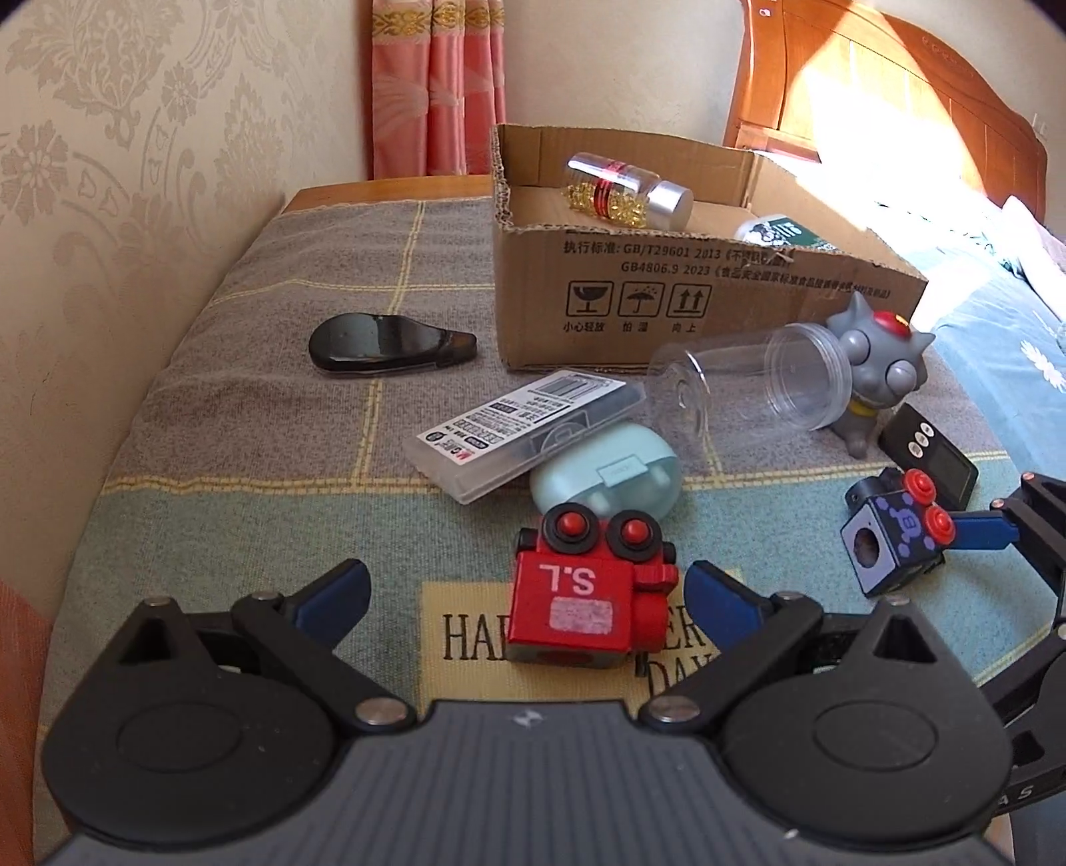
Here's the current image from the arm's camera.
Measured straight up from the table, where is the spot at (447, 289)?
Its height is 0.0 centimetres.
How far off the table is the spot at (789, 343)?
Its height is 4.5 centimetres.
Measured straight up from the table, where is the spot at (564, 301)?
Its height is 4.3 centimetres.
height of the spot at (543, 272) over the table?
It's 5.8 centimetres up.
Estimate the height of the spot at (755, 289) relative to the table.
It's 5.6 centimetres up.
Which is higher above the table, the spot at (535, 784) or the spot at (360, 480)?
It's the spot at (535, 784).
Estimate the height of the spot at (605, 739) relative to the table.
Its height is 9.9 centimetres.
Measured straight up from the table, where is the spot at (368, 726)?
It's 9.5 centimetres up.
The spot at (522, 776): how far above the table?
Its height is 10.3 centimetres.
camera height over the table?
It's 16.5 centimetres up.
